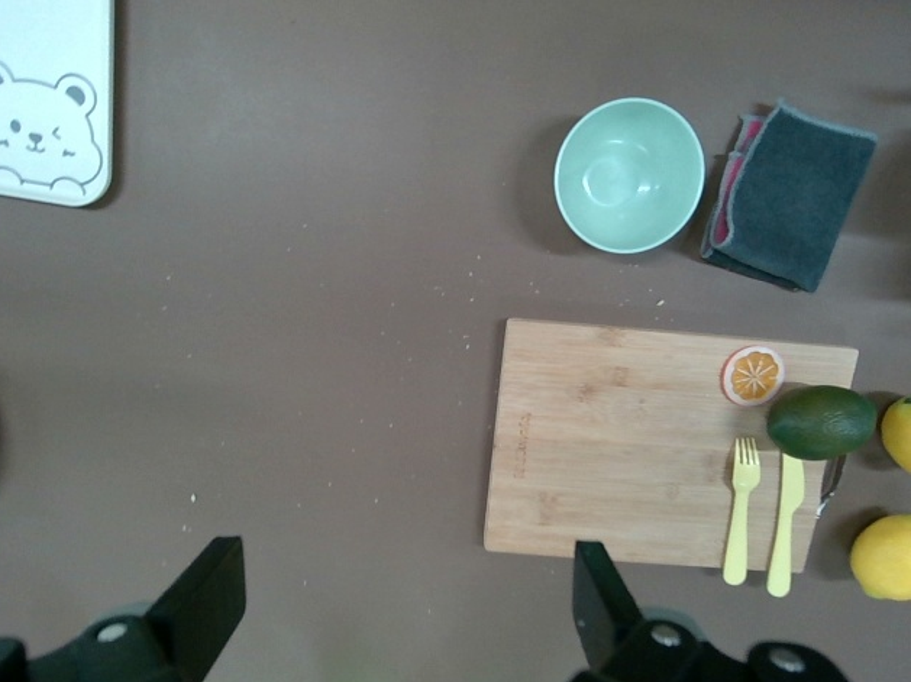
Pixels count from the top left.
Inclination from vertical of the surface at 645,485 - 90 degrees
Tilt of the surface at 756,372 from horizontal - 1 degree
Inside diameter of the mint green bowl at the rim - 109 mm
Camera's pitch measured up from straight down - 12 degrees
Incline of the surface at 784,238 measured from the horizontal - 17 degrees
